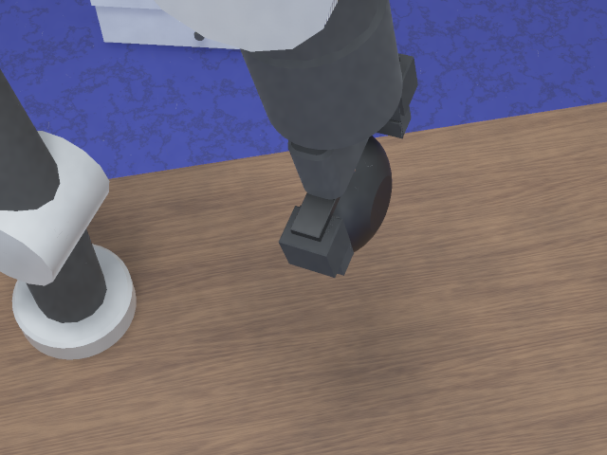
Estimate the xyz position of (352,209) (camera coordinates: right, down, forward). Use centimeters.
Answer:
(2.9, -1.1, 55.6)

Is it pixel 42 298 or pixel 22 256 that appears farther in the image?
pixel 42 298

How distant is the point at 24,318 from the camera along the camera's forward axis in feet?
2.960

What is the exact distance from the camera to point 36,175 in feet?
2.381

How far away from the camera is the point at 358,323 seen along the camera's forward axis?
94.0 centimetres

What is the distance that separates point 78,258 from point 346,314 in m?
0.279

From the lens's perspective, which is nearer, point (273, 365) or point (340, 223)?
point (340, 223)

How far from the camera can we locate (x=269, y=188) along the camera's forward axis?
1027 millimetres

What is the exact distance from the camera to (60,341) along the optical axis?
889mm

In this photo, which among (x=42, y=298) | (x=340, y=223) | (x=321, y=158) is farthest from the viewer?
(x=42, y=298)

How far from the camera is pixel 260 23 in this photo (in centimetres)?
35.6

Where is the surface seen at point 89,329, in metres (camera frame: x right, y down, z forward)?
(-0.207, 0.099, 0.896)

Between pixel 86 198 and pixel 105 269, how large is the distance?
0.167m

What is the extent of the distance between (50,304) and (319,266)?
429mm

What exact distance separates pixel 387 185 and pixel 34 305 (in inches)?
18.35

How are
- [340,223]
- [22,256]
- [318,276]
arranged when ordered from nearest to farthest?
[340,223] → [22,256] → [318,276]

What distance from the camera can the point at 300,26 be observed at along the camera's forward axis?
34.8 cm

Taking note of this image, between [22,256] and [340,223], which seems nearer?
[340,223]

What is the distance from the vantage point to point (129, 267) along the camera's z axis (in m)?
0.973

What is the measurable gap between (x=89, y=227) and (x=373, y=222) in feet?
1.650

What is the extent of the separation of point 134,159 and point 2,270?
1.379 m

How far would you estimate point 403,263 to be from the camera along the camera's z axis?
978 millimetres

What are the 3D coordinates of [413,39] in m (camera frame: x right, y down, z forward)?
(0.282, -0.480, 2.364)
